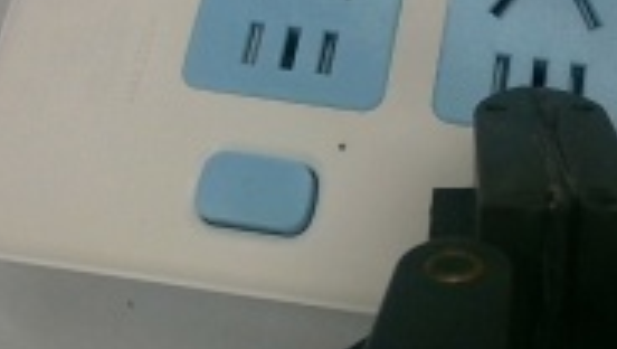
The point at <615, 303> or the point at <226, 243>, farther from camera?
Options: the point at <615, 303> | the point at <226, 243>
the point at <226, 243>
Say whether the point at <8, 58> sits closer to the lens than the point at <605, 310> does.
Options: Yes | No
No
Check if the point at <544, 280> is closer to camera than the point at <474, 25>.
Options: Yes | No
Yes
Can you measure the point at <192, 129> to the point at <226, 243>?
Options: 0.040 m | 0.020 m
0.020 m
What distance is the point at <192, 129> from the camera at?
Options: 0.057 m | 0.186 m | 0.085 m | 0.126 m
0.126 m
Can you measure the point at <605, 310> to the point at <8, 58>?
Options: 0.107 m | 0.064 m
0.107 m
